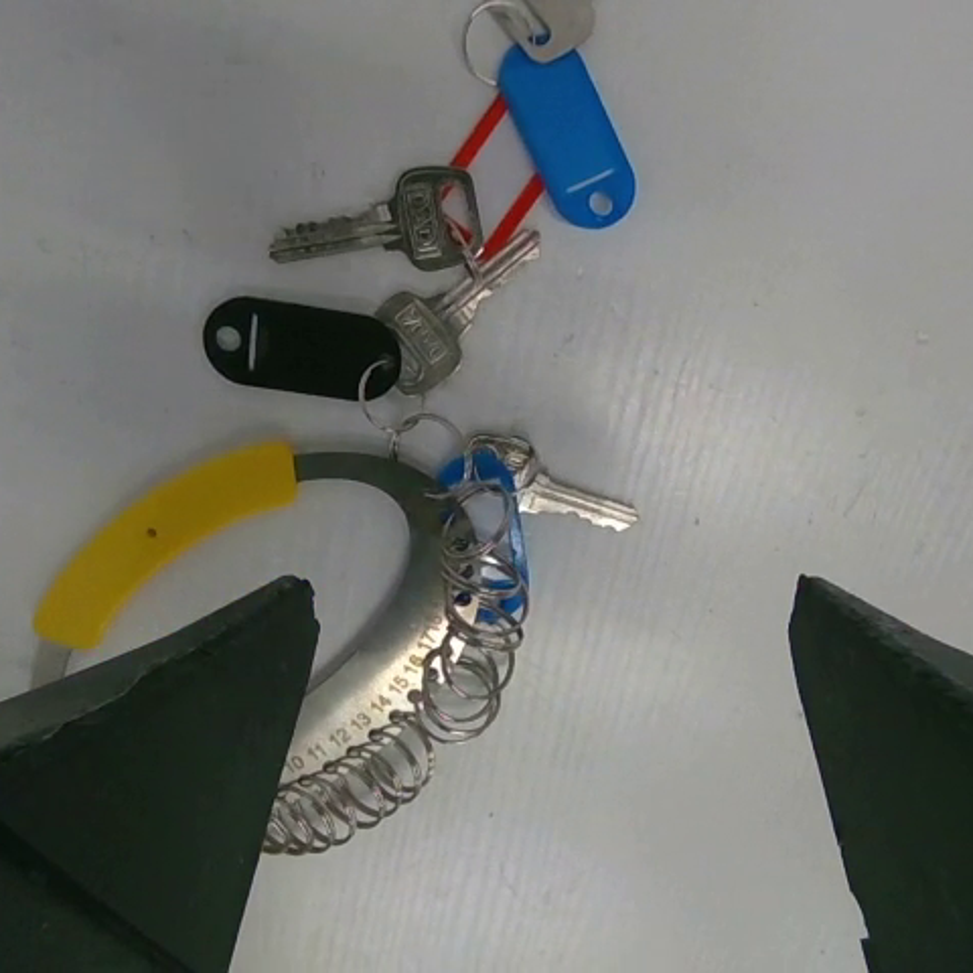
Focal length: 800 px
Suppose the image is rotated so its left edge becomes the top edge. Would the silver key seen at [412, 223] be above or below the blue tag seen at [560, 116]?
above
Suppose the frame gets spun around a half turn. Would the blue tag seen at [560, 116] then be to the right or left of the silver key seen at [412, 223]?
left
